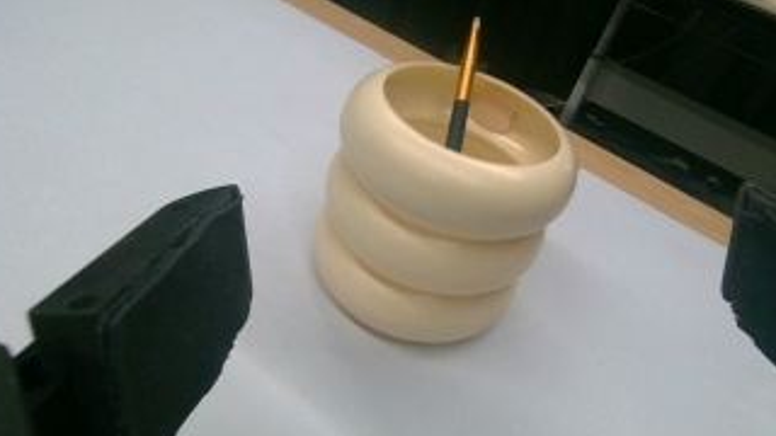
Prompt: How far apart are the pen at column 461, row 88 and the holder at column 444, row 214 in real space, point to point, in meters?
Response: 0.075 m

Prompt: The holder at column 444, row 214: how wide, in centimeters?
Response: 9.6 cm

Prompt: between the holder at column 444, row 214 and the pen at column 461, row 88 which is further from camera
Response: the pen

